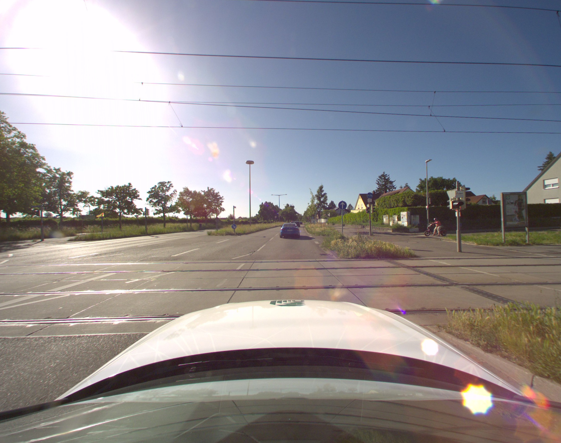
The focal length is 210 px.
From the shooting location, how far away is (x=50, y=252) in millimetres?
11669

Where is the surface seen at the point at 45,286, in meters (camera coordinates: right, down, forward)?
(-6.11, 1.66, 5.36)

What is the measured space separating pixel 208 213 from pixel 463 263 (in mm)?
65986

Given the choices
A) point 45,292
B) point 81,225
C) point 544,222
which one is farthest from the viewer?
point 81,225

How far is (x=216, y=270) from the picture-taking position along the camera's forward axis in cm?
694

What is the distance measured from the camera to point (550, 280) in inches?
211

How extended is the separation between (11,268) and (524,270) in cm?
1723

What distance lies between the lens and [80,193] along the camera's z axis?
3967cm

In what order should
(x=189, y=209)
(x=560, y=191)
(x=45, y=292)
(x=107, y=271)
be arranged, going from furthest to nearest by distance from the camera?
(x=189, y=209) → (x=560, y=191) → (x=107, y=271) → (x=45, y=292)

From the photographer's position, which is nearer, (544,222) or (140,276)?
(140,276)

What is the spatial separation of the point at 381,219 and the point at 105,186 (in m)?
47.3

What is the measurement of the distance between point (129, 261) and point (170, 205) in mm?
43381

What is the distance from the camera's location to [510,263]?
7.52 meters

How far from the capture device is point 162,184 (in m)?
47.8

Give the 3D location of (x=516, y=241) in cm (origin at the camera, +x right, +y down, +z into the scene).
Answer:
(1320, 120, 1196)

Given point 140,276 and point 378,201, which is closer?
point 140,276

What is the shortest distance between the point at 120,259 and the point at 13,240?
21146 millimetres

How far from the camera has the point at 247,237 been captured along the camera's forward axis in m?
20.6

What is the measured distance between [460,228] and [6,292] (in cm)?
2979

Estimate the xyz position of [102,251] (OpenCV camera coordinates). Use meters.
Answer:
(-10.53, 1.78, 12.13)

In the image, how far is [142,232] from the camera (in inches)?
1032

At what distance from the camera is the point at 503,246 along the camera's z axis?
37.9 feet

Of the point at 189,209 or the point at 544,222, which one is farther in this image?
the point at 189,209
